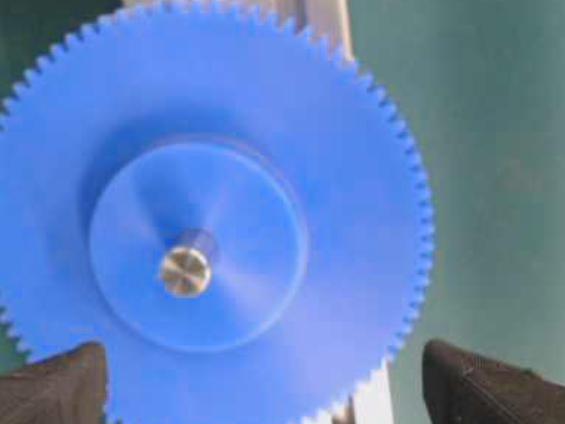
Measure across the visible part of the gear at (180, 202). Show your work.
Actual size ≈ 11.7 cm
Edges: (19, 81), (388, 358)
Size in the image = √((388 - 19)² + (358 - 81)²) = 461 px
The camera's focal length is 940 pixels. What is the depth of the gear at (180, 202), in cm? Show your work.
Depth = focal length × actual size / size in the image = 940 × 11.7 / 461 = 23.9 cm
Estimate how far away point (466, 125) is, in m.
0.280
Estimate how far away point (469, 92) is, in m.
0.277
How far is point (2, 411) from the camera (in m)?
0.122
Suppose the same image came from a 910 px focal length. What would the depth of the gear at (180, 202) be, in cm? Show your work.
Depth = focal length × actual size / size in the image = 910 × 11.7 / 461 = 23.1 cm
